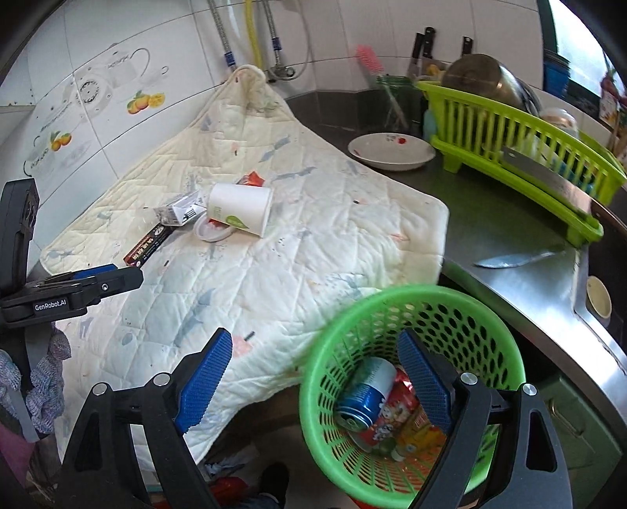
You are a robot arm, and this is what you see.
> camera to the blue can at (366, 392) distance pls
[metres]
It's about 0.29 m away.
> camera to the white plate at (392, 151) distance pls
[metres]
It's about 0.48 m away.
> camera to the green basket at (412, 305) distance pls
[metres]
It's about 0.31 m away.
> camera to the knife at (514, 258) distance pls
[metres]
It's about 0.25 m away.
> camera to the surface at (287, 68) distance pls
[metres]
It's about 0.48 m away.
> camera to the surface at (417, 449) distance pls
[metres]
It's about 0.26 m away.
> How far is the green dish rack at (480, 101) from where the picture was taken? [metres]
It's 0.24 m away.
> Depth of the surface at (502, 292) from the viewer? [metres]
0.23 m or so.
